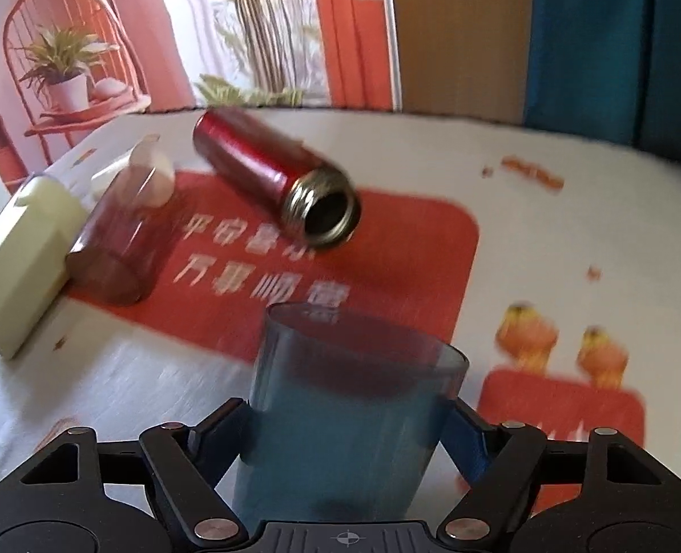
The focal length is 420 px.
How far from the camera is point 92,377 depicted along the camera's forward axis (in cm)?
24.5

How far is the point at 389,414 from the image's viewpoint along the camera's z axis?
104 millimetres

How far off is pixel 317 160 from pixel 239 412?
0.641 ft

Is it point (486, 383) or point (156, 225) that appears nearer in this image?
point (486, 383)

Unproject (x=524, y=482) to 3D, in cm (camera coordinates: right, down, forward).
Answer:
(3.4, 3.8, 6.7)

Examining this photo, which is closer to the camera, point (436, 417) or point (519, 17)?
point (436, 417)

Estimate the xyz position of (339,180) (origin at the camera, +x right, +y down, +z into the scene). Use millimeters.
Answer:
(0, -61, 267)

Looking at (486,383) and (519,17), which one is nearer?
(486,383)

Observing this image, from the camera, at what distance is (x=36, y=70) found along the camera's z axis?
0.715m

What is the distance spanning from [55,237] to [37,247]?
17mm

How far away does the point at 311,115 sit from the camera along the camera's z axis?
45.8 centimetres

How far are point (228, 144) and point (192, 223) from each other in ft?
0.239

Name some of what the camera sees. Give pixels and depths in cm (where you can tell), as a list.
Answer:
- teal curtain [677, 20]
- translucent blue cup [346, 408]: 10.3 cm

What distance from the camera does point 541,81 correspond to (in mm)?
361

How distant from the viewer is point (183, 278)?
0.299m

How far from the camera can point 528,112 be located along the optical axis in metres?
0.398

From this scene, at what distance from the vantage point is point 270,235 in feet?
1.039

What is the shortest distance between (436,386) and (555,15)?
36.7 cm
